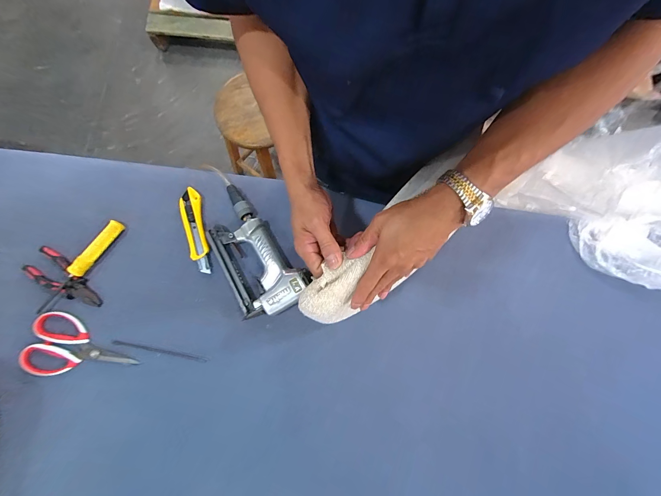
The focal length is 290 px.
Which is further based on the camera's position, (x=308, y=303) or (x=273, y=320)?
(x=273, y=320)

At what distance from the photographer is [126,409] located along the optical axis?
481mm

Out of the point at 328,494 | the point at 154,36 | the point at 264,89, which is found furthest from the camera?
the point at 154,36

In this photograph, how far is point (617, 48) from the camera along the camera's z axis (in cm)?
24.4

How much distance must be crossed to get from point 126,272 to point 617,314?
88.2 cm

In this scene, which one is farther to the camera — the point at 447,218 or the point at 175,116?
the point at 175,116

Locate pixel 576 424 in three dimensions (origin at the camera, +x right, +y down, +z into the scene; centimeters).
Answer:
(39.6, 28.4, 47.3)

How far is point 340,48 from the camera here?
0.235 meters

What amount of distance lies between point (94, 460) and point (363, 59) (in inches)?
26.25

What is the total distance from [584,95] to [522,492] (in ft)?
1.870

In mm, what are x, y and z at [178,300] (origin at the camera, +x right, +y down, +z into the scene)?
(-277, 95, 537)

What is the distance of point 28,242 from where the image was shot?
0.562 meters

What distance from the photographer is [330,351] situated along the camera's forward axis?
20.88 inches

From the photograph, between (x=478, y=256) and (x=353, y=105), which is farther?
(x=478, y=256)

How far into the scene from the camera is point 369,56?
239mm

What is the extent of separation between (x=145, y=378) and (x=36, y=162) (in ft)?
1.792

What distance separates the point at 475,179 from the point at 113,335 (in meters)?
0.610

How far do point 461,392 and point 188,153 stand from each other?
1.415m

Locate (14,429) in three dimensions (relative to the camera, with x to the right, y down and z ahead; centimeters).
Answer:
(-51.6, 29.7, 47.9)

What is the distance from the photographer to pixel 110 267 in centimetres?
53.9

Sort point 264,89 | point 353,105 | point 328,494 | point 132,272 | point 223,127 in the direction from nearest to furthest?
1. point 353,105
2. point 264,89
3. point 328,494
4. point 132,272
5. point 223,127

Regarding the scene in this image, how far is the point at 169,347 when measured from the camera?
51.6 cm

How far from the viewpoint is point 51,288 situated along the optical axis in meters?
0.518
